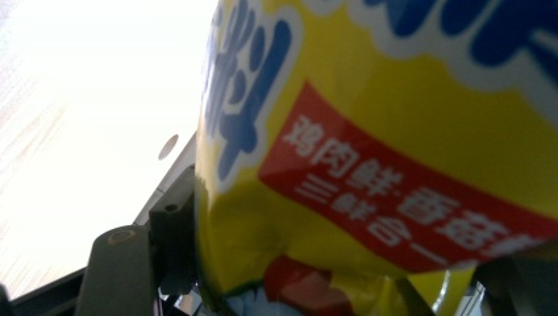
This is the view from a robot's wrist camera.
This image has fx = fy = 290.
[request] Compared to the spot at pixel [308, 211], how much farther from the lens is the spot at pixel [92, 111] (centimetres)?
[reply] 18.7
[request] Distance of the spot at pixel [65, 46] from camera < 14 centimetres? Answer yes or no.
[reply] No
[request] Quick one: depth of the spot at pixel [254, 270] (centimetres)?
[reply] 6.7
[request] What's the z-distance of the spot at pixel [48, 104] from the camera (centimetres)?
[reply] 19.3
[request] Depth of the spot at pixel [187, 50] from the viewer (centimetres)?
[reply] 32.8
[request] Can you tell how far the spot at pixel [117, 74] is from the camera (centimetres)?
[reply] 24.1
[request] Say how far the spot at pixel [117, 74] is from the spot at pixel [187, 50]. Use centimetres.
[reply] 10.6
